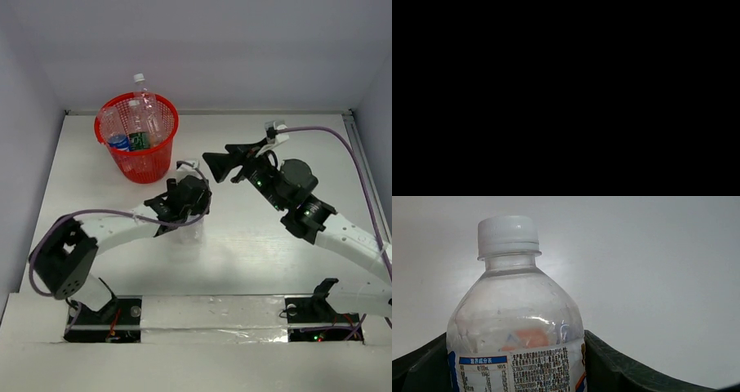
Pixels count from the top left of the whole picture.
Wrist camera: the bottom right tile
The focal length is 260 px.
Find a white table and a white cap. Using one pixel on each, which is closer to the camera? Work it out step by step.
White table: at (648, 243), depth ~ 37.0 cm
White cap: at (507, 235), depth ~ 12.6 cm
Comparison: 12.6 < 37.0
Closer: white cap
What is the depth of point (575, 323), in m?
0.120
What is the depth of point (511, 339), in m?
0.106
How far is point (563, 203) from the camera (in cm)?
34.1
